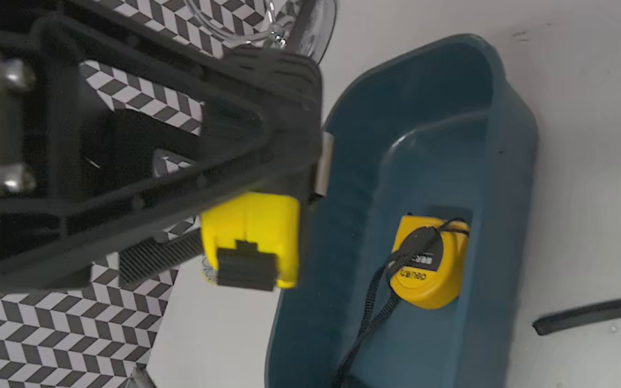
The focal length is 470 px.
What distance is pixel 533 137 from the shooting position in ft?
0.884

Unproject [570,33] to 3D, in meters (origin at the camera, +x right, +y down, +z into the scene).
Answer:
(0.158, -0.090, 0.288)

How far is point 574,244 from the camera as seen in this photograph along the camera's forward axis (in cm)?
24.4

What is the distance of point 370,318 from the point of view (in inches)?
12.75

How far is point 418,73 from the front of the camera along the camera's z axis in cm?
31.7

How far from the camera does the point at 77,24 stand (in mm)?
110

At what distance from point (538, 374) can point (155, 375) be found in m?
0.519

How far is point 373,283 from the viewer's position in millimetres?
319

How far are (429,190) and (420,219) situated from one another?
1.19 inches

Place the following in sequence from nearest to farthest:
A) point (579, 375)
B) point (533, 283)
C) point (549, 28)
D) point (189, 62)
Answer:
1. point (189, 62)
2. point (579, 375)
3. point (533, 283)
4. point (549, 28)

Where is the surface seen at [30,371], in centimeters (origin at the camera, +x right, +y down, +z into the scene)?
(-38.9, 23.3, 63.3)

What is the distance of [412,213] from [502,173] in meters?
0.097

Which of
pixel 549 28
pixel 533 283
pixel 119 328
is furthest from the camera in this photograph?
pixel 119 328

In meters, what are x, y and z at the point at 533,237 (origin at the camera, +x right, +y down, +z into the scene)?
(0.125, 0.023, 0.262)

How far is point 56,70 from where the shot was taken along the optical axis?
0.115 m

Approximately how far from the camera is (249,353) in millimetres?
451

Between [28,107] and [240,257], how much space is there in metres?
0.068

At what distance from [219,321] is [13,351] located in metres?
0.324

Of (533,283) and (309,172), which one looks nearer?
(309,172)

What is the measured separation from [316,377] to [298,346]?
24 mm

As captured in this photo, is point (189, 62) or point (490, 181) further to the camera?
point (490, 181)

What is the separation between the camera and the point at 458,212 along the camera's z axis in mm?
302
